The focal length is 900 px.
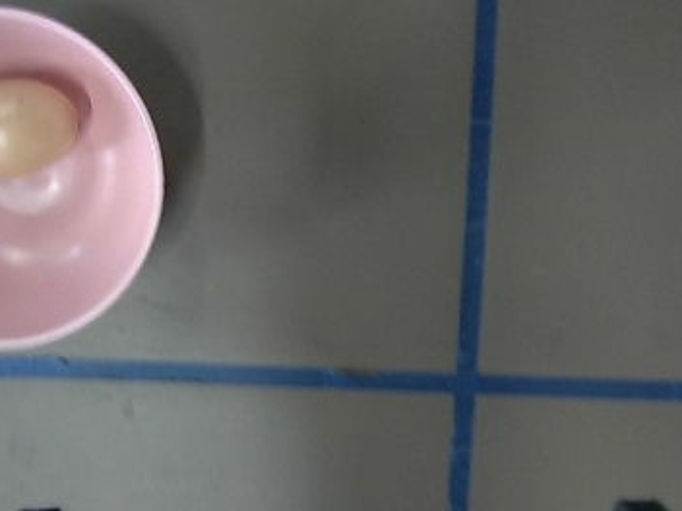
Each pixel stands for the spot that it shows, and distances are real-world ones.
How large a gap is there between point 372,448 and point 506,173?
0.145 metres

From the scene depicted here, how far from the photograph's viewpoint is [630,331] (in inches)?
17.19

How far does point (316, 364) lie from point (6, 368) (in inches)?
5.77

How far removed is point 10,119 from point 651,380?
0.317 m

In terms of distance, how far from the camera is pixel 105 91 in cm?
37.0

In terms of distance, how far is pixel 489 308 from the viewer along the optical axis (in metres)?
0.430

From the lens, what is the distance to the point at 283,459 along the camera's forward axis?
434 mm

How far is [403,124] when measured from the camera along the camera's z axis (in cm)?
41.1

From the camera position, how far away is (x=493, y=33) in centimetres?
40.7

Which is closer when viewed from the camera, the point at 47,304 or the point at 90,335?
the point at 47,304

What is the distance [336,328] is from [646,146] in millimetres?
165

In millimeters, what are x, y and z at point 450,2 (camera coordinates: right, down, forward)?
(49, -114, 403)

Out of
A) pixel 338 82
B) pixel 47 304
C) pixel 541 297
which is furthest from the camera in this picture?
pixel 541 297

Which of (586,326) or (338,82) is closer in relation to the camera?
(338,82)

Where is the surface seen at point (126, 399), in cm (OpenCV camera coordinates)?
(-10.2, 6.9, 42.3)

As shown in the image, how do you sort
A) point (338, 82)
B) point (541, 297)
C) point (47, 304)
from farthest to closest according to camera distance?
point (541, 297), point (338, 82), point (47, 304)

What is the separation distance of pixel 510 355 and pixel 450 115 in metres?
0.117

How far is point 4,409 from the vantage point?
41.9 centimetres

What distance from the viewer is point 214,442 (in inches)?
16.93

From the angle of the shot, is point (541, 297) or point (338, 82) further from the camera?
point (541, 297)

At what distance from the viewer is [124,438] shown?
0.426 meters

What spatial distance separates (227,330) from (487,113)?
156 mm

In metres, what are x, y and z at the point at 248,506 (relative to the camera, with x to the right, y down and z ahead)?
(-0.045, 0.120, 0.437)
